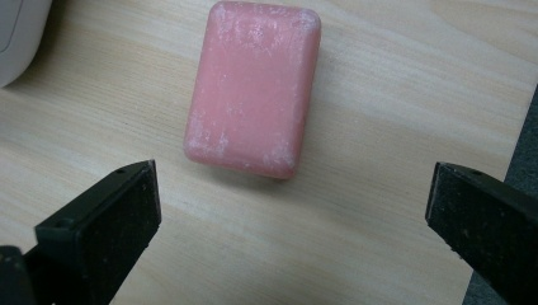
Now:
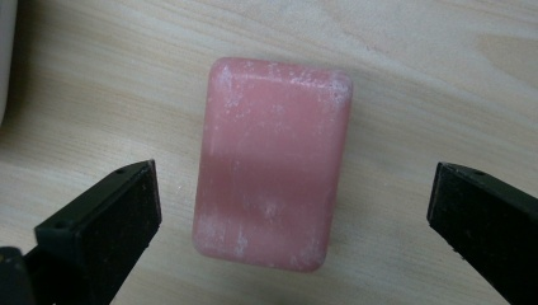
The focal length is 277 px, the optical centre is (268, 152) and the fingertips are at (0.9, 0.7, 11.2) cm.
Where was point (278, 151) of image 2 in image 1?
[257, 67]
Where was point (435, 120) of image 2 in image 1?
[399, 67]
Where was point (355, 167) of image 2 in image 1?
[328, 105]
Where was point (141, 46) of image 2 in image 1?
[161, 9]
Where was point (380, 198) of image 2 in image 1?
[351, 134]
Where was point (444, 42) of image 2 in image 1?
[405, 5]
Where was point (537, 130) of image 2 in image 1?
[487, 76]
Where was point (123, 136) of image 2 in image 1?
[138, 79]
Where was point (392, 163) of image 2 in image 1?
[361, 103]
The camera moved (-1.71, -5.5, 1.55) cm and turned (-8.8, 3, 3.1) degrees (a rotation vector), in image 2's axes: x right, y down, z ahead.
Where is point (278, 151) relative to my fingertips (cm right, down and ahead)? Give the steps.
Same point in image 1: (257, 67)
Lens distortion: small
Corrected for the turn = (257, 67) rotated by (8.8, -3, -3.1) degrees = (235, 18)
Shift in y = 18 - 151 = -133 px
Pixels from centre = 18 - 152 = -134 px
Depth = (focal length * move down - pixels from centre * move ahead) / shift = (277 * (-5.5) - (-134) * 1.55) / (-133) = (-1523.5 - (-207.7)) / (-133) = -1315.8 / (-133) = 9.9 cm
Right of the camera = (x - centre x) * depth / focal length = (278 - 268) * 9.9 / 277 = 0.4 cm
Down from the camera = (y - centre y) * depth / focal length = (151 - 152) * 9.9 / 277 = 0.0 cm
Offset = (right, down, depth) - fingertips = (0.4, 0.0, 9.9) - (0.9, 0.7, 11.2) = (-0.5, -0.7, -1.3) cm
Is that point where the fingertips would close? maybe
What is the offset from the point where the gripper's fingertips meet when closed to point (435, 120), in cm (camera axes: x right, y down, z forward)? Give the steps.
Same point in image 1: (399, 67)
Lens distortion: small
Corrected for the turn = (399, 67) rotated by (8.8, -3, -3.1) degrees = (383, 13)
Shift in y = 13 - 120 = -107 px
Pixels from centre = 13 - 152 = -139 px
Depth = (focal length * move down - pixels from centre * move ahead) / shift = (277 * (-5.5) - (-139) * 1.55) / (-107) = (-1523.5 - (-215.45)) / (-107) = -1308.05 / (-107) = 12.2 cm
Right of the camera = (x - centre x) * depth / focal length = (435 - 268) * 12.2 / 277 = 7.4 cm
Down from the camera = (y - centre y) * depth / focal length = (120 - 152) * 12.2 / 277 = -1.4 cm
Offset = (right, down, depth) - fingertips = (7.4, -1.4, 12.2) - (0.9, 0.7, 11.2) = (6.5, -2.1, 1.0) cm
Is that point where the fingertips would close? no
